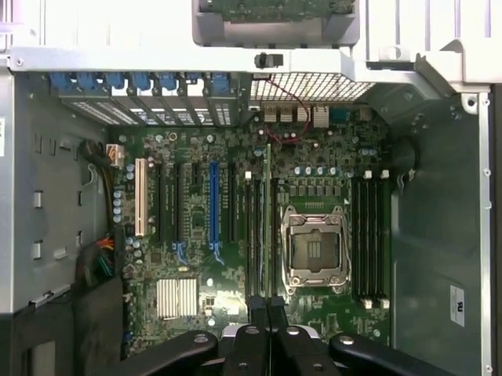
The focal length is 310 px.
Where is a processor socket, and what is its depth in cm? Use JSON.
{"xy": [316, 262], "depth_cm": 35.9}
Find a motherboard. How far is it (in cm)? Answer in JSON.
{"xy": [236, 213], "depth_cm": 35.8}
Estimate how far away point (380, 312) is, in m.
0.364
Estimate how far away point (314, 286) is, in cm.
35.6
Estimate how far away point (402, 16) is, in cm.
39.1
